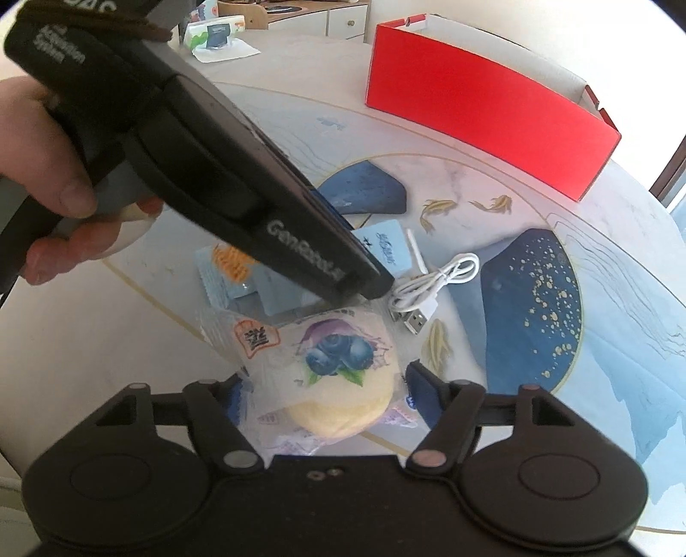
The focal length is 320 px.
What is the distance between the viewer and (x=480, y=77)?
23.7cm

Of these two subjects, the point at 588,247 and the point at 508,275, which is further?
the point at 588,247

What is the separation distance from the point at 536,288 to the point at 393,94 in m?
0.253

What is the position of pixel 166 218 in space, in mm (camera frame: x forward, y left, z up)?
(227, 137, 60)

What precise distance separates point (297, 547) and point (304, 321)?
0.099 m

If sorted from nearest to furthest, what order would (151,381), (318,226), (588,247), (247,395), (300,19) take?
(318,226)
(247,395)
(151,381)
(588,247)
(300,19)

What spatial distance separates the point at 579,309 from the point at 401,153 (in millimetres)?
219

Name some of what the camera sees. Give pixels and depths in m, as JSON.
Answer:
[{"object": "blueberry pastry packet", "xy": [338, 359], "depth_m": 0.119}]

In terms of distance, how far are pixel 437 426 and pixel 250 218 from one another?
0.066 metres

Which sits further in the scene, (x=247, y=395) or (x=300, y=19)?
(x=300, y=19)

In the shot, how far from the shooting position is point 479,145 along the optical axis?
30.4cm

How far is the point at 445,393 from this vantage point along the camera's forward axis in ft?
0.312

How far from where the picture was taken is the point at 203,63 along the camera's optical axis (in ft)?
1.372

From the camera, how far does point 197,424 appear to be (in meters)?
0.067

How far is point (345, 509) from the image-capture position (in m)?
0.044

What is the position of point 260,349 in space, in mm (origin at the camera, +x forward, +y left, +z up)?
(117, 29, -21)

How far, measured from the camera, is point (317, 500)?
4.6 centimetres

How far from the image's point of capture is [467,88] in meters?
0.255
